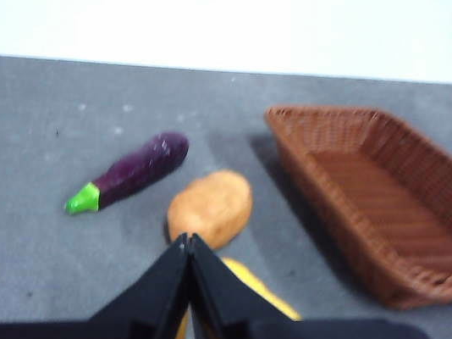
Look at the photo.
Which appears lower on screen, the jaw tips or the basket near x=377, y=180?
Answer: the jaw tips
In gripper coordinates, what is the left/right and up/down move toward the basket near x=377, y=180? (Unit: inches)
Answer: right 9.3in, down 4.4in
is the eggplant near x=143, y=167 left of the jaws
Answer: yes
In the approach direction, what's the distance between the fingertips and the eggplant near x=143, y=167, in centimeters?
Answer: 26.2cm
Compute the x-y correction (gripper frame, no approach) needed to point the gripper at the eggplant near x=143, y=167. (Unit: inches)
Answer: left 1.9in, down 2.7in
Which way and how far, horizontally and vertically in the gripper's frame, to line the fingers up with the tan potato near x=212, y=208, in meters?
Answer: right 0.021m, down 0.072m
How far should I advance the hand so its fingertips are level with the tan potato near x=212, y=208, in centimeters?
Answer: 17.5cm
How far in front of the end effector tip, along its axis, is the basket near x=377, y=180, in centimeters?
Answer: 33.1cm
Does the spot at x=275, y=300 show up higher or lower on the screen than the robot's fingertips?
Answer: lower
